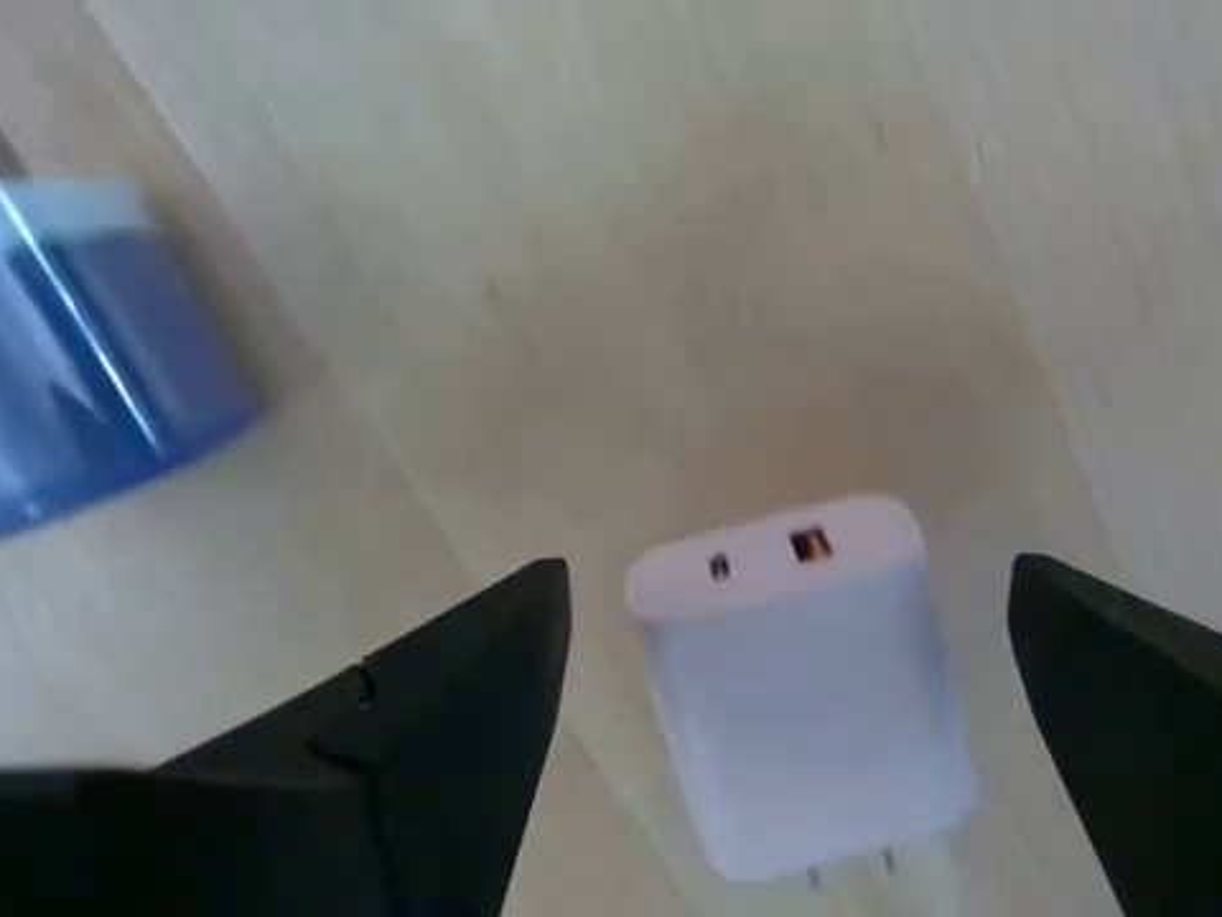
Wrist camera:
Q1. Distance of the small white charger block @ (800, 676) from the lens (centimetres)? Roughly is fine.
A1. 11 centimetres or so.

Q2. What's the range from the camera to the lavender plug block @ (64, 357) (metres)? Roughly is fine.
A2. It's about 0.09 metres away.

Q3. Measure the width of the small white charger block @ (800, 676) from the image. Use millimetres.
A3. About 40 millimetres.

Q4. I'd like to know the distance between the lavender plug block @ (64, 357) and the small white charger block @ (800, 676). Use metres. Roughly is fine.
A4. Just about 0.09 metres.

